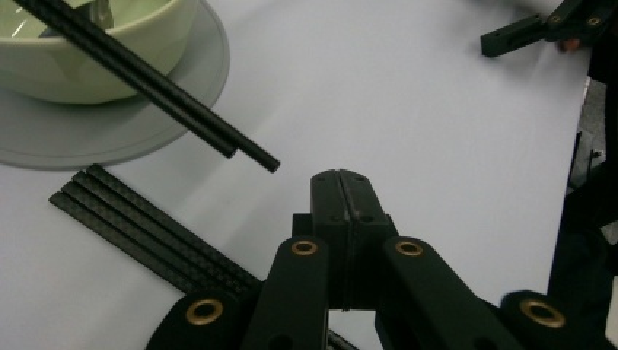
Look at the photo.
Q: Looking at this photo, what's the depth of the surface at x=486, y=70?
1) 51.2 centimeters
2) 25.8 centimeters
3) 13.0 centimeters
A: 2
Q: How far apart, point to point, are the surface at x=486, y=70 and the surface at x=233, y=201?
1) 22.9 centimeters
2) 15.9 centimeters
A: 1
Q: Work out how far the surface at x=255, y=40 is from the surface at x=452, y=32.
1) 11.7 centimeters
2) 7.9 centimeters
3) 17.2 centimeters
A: 3
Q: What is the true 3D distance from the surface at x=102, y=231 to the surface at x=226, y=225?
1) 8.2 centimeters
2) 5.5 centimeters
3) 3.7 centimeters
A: 2
